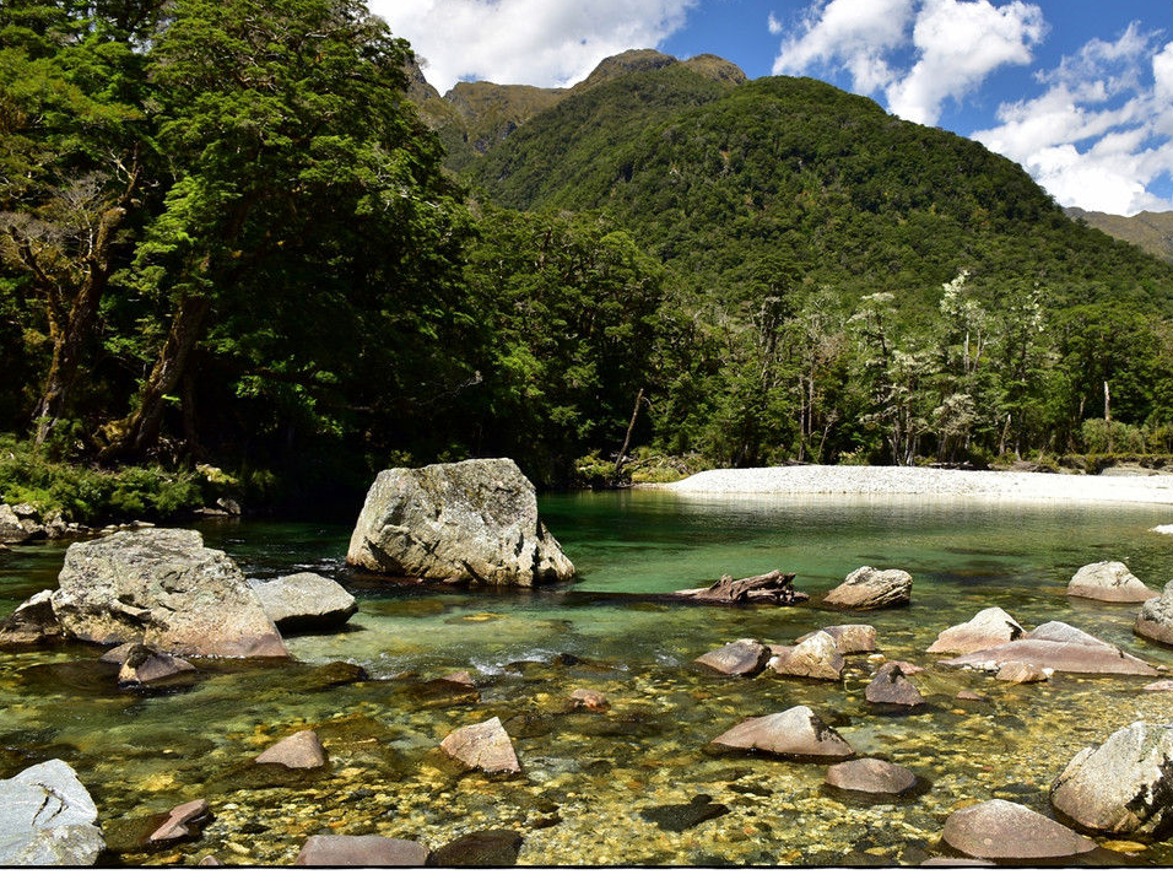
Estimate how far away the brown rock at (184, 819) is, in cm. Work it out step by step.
Endpoints: (150, 835), (211, 817)
True size ≈ 34.3 cm
Apparent size = √((211 − 150)² + (835 − 817)²) = 64 px
Focal length ≈ 790 px
Depth = focal length × true size / apparent size = 790 × 34.3 / 64 = 423.4 cm
